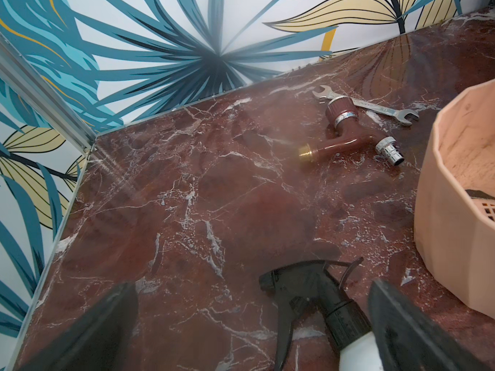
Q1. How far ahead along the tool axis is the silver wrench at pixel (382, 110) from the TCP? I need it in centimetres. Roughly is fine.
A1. 26 centimetres in the pointing direction.

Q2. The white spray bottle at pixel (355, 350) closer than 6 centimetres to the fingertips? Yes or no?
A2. No

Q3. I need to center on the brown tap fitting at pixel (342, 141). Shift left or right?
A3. Confirmed: right.

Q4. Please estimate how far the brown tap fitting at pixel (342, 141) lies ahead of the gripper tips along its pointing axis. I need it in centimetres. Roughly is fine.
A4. Approximately 21 centimetres.

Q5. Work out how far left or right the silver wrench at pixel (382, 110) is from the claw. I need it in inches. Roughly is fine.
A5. Something like 7 inches to the right.

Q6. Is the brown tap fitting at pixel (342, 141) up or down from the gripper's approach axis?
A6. It's down in the gripper's frame.

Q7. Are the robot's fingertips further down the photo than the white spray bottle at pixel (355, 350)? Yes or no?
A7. No.

